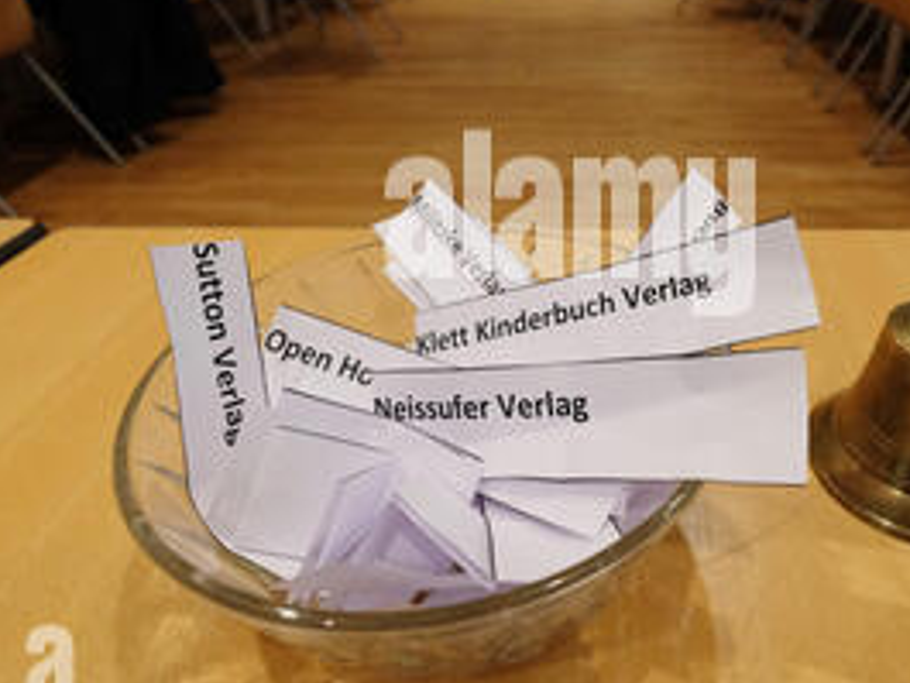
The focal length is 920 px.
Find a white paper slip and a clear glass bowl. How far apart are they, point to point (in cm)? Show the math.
White paper slip: pixel (619, 417), depth ≈ 38.6 cm
Clear glass bowl: pixel (266, 592), depth ≈ 35.7 cm
Difference in the image plane ≈ 15.2 cm
Depth difference = 38.6 - 35.7 = 2.9 cm
Straight-line distance = √(difference in the image plane² + depth difference²) = √(15.2² + 2.9²) = 15.5 cm
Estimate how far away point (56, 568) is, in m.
0.429
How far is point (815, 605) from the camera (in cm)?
40.2
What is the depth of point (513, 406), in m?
0.402
